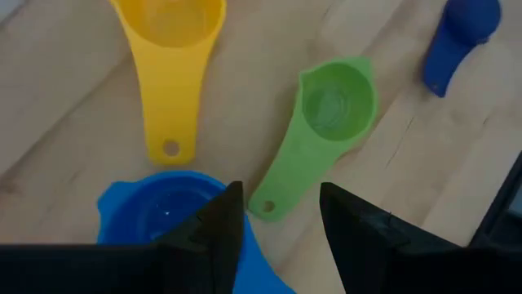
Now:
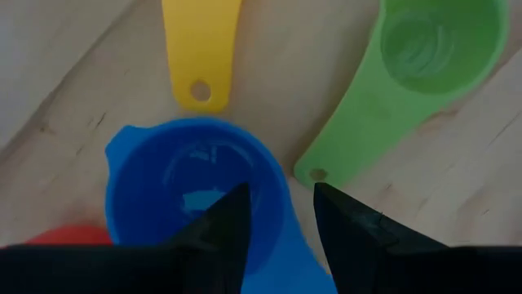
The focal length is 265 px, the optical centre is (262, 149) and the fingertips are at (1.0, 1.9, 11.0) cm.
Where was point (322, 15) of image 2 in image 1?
[258, 87]
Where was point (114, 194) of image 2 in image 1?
[105, 237]
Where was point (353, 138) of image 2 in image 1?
[291, 175]
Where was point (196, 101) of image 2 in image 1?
[167, 156]
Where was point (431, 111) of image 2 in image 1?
[340, 153]
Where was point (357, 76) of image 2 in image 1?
[288, 131]
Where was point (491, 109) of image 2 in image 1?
[379, 147]
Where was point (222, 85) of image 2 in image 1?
[189, 143]
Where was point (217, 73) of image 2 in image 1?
[185, 135]
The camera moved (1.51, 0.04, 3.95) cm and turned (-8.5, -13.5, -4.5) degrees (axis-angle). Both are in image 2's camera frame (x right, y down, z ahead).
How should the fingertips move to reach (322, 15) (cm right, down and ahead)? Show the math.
In image 1: (258, 87)
Lens distortion: small
Corrected for the turn = (258, 87) rotated by (8.5, 13.5, 4.5) degrees = (330, 44)
Parallax in y = 44 - 15 = 29 px
Pixels from centre = 44 - 149 = -105 px
Depth = (focal length * move down - pixels from centre * move ahead) / parallax = (265 * 0.04 - (-105) * 3.95) / 29 = (10.6 - (-414.75)) / 29 = 425.35 / 29 = 14.7 cm
Right of the camera = (x - centre x) * depth / focal length = (322 - 262) * 14.7 / 265 = 3.3 cm
Down from the camera = (y - centre y) * depth / focal length = (15 - 149) * 14.7 / 265 = -7.4 cm
From the fingertips = (right, down, depth) - fingertips = (3.3, -7.4, 14.7) - (1.0, 1.9, 11.0) = (2.3, -9.3, 3.7) cm
Would the fingertips close on that exact spot? no
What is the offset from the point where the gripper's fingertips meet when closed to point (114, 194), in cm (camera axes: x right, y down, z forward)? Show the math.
In image 1: (105, 237)
Lens distortion: small
Corrected for the turn = (105, 237) rotated by (8.5, 13.5, 4.5) degrees = (180, 180)
Parallax in x = 180 - 114 = 66 px
Pixels from centre = 180 - 262 = -82 px
Depth = (focal length * move right - pixels from centre * move ahead) / parallax = (265 * 1.51 - (-82) * 3.95) / 66 = (400.15 - (-323.9)) / 66 = 724.05 / 66 = 11.0 cm
Right of the camera = (x - centre x) * depth / focal length = (114 - 262) * 11.0 / 265 = -6.1 cm
Down from the camera = (y - centre y) * depth / focal length = (194 - 149) * 11.0 / 265 = 1.9 cm
From the fingertips = (right, down, depth) - fingertips = (-6.1, 1.9, 11.0) - (1.0, 1.9, 11.0) = (-7.1, 0.0, 0.0) cm
Would the fingertips close on that exact spot? no
